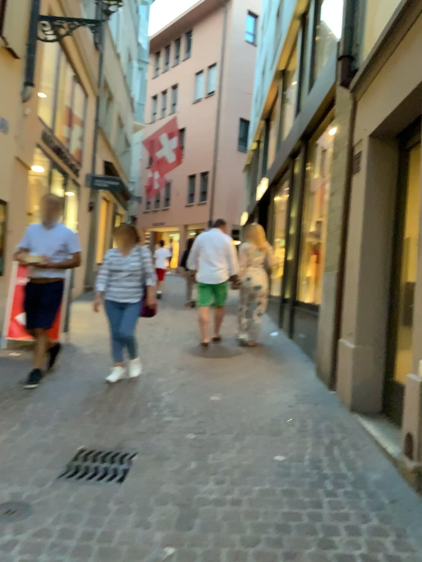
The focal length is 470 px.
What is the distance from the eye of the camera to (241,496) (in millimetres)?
2426

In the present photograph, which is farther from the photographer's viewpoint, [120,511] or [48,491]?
[48,491]

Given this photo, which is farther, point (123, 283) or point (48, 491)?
point (123, 283)

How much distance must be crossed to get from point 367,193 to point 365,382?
1.60m

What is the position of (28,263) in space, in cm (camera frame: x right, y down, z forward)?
(-168, -11, 434)

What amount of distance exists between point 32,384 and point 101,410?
851 mm

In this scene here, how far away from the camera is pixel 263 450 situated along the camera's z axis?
300cm

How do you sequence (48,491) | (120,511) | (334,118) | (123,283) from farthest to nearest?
(334,118) → (123,283) → (48,491) → (120,511)

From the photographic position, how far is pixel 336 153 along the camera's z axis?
4.70 m

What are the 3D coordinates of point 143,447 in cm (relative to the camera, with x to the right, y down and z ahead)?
(-43, 111, 302)

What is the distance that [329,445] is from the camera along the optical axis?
3084mm

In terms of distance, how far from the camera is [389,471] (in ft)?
8.96

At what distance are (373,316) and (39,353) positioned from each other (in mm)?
3023

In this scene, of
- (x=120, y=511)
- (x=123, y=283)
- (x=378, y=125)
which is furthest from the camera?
(x=123, y=283)

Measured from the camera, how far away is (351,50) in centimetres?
432

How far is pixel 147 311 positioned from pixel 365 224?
85.5 inches

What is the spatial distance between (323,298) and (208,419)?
1.93 metres

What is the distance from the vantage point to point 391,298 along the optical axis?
3801 mm

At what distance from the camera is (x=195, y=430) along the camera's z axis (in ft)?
10.9

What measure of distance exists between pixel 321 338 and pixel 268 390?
938 mm

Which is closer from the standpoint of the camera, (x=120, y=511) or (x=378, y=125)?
(x=120, y=511)

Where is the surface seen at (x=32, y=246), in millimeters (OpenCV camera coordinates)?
(-1636, -268, 4344)

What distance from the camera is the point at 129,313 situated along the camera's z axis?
14.9 ft
